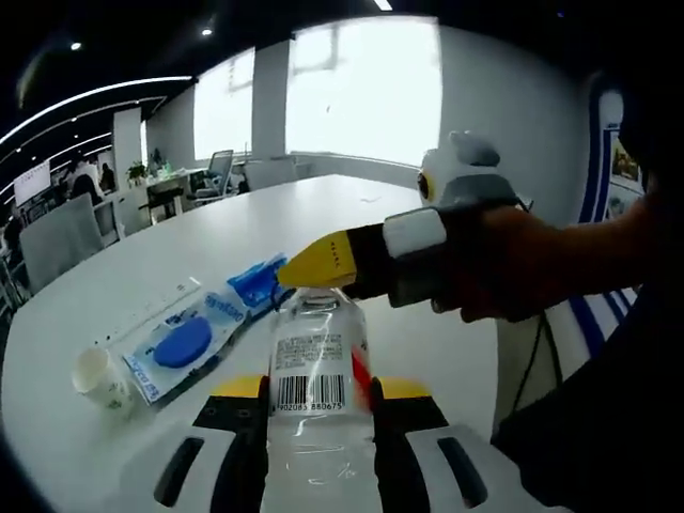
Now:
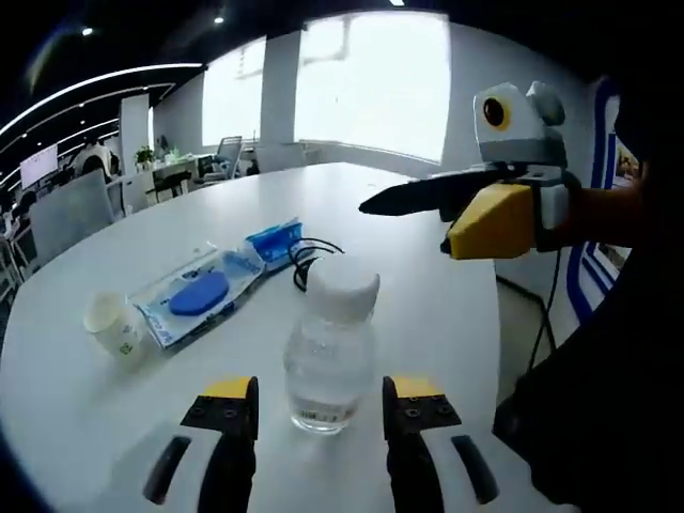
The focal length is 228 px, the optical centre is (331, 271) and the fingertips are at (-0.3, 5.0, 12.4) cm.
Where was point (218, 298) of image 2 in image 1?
[201, 349]
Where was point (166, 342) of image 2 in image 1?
[152, 397]
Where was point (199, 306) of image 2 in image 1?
[183, 357]
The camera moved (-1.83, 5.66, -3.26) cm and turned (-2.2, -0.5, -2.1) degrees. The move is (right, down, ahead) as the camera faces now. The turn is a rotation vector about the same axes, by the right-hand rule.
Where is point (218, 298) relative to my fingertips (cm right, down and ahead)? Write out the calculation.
Same point in image 1: (201, 349)
Lens distortion: too large to triangulate
Depth ≈ 32.4 cm
Right of the camera ≈ -17.6 cm
Down from the camera ≈ 4.3 cm
Offset = (right, down, depth) − fingertips = (-17.6, 4.3, 32.4) − (-0.3, 5.0, 12.4) = (-17.3, -0.7, 20.0) cm
Is that point where the fingertips would close? no
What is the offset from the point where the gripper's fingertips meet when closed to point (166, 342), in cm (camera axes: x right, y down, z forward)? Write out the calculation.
Same point in image 1: (152, 397)
Lens distortion: too large to triangulate
Depth ≈ 24.0 cm
Right of the camera ≈ -22.6 cm
Down from the camera ≈ 9.7 cm
Offset = (right, down, depth) − fingertips = (-22.6, 9.7, 24.0) − (-0.3, 5.0, 12.4) = (-22.3, 4.7, 11.6) cm
Is that point where the fingertips would close? no
